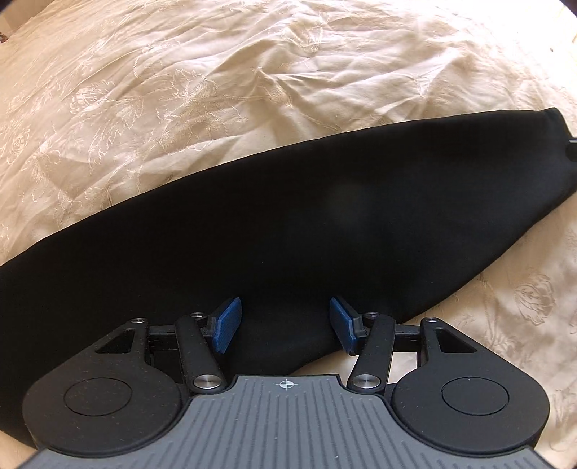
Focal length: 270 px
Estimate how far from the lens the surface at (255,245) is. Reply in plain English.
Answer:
Around 138 millimeters.
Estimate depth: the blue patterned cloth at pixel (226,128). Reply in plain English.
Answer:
I don't see a blue patterned cloth.
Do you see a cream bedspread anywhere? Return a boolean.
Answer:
True
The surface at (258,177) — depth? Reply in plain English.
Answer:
I'd say 145 millimeters.
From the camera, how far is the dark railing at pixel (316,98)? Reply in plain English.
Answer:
This photo doesn't show any dark railing.
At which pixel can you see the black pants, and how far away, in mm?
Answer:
(324,224), 141 millimeters
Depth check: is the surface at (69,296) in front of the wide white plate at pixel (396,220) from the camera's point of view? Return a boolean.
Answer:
The camera can't see the wide white plate from here.
